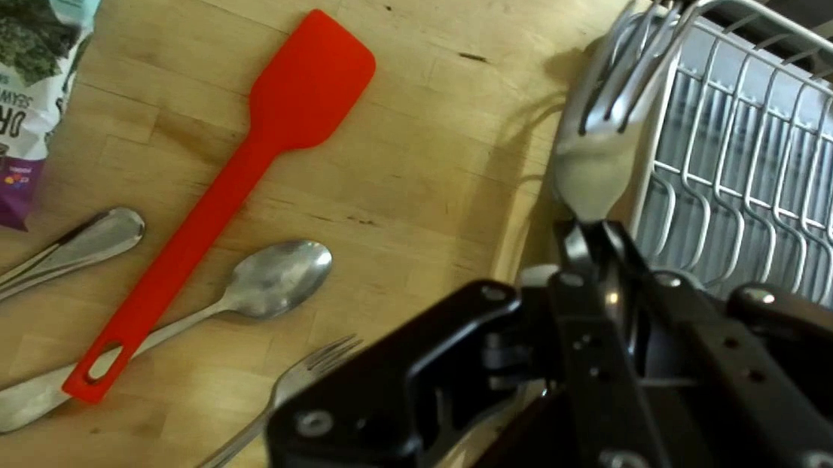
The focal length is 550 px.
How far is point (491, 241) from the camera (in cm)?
39.9
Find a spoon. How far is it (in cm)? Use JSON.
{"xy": [280, 275], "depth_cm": 33.9}
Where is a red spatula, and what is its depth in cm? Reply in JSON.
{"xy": [314, 79], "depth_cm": 35.2}
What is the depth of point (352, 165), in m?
0.364
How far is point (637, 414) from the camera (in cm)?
7.8
